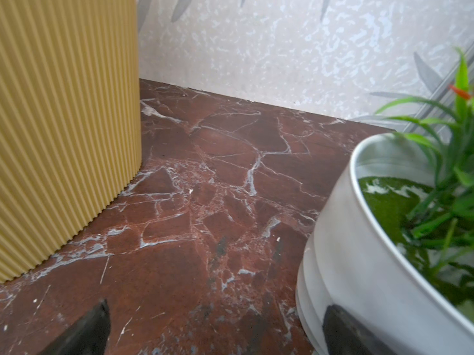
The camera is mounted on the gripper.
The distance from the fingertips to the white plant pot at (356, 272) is 6 centimeters.
